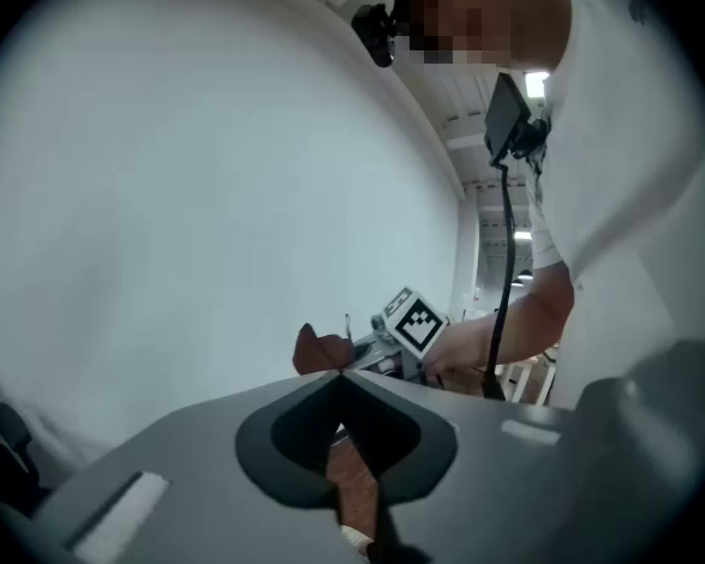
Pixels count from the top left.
How far back from the lens is the spot at pixel 432,367? No need to be exact. Spell it out.
Twenty-five centimetres.
How far back from the lens is the spot at pixel 308,391? No need to be exact. Spell it out.
Eight centimetres.
How far back from the lens is the spot at pixel 315,391? No need to be exact. Spell it out.
Eight centimetres.
How far back from the lens is the spot at pixel 239,341? No need to be exact. Spell it out.
Fifty-one centimetres.
How far back from the lens is the spot at pixel 430,317? No need to be exact. Spell it out.
Twenty-three centimetres.
How far back from the lens is the spot at pixel 309,389? No need to be exact. Spell it out.
Eight centimetres.
